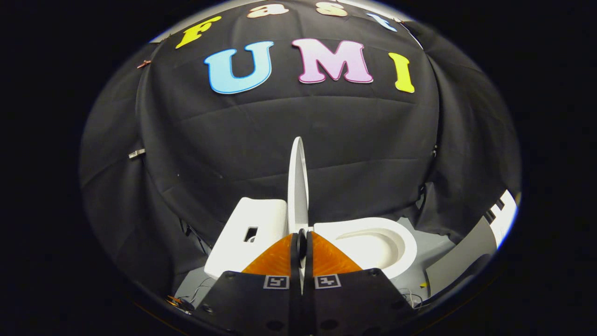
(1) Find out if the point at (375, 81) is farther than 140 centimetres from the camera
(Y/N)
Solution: N.
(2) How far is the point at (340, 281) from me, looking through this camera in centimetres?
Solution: 6.1 centimetres.
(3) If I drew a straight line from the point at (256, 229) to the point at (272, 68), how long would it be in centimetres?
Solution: 72.4 centimetres.
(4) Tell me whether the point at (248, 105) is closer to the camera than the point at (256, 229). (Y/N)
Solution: N.
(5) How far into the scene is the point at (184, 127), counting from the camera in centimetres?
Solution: 55.2 centimetres.
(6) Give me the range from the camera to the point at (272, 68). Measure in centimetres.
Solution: 50.3 centimetres.
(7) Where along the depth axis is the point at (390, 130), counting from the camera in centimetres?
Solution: 70.3 centimetres.
